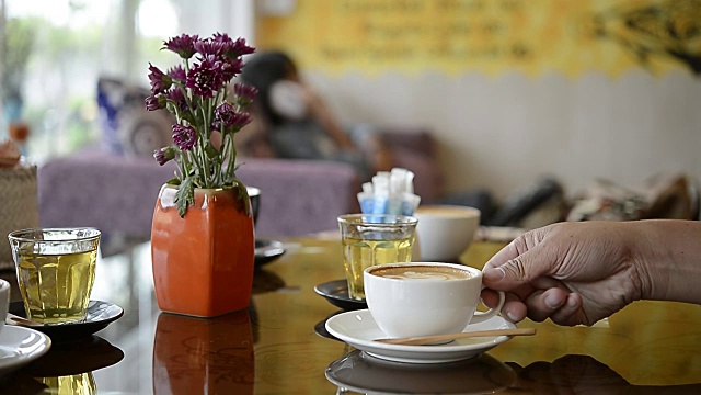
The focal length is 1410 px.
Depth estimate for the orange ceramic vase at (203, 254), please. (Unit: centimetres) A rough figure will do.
about 133 centimetres
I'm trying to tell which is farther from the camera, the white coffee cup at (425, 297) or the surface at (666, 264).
the surface at (666, 264)
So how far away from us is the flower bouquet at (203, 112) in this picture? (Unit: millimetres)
about 1316 millimetres
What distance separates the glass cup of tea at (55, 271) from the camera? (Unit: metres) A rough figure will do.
about 1.27 metres
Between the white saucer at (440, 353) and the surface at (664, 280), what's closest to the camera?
the white saucer at (440, 353)
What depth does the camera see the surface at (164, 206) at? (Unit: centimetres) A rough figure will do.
about 135 centimetres
